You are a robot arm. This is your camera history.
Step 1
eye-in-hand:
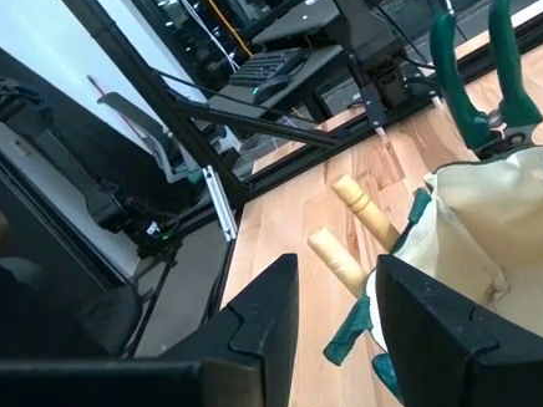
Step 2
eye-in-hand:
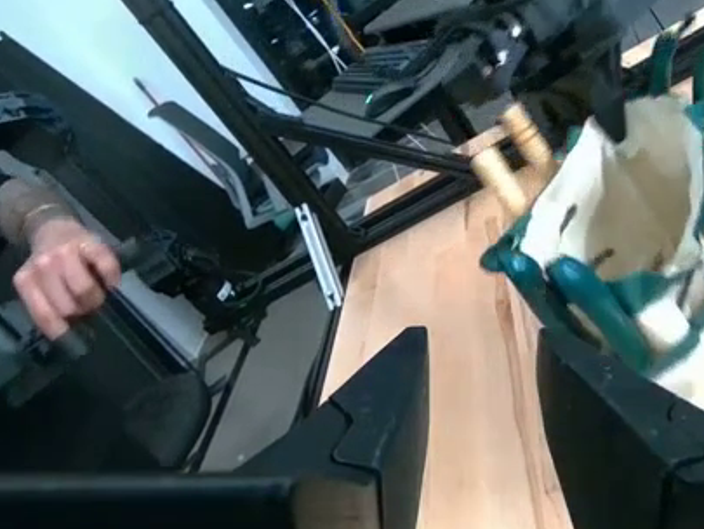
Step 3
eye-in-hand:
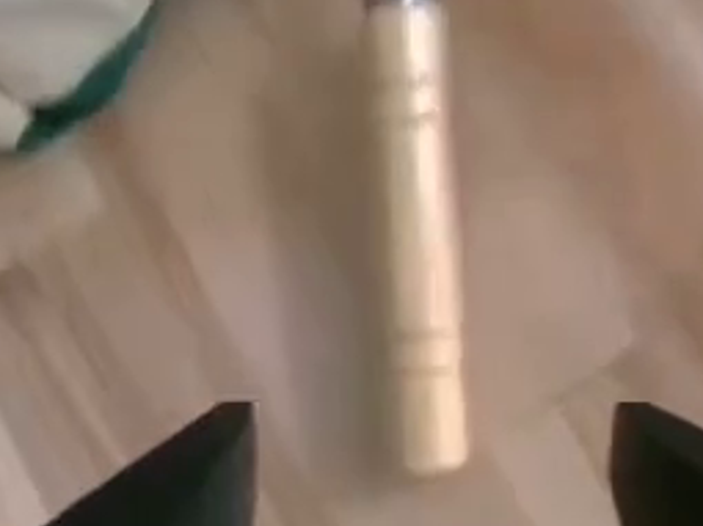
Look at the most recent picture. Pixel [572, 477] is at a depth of 18cm.
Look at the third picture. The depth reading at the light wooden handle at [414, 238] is 19cm.
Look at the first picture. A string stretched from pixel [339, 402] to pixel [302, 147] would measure 55cm.
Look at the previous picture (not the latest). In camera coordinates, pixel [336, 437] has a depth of 6cm.
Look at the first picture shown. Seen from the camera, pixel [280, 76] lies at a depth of 115cm.
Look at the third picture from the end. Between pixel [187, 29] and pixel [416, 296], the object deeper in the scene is pixel [187, 29].
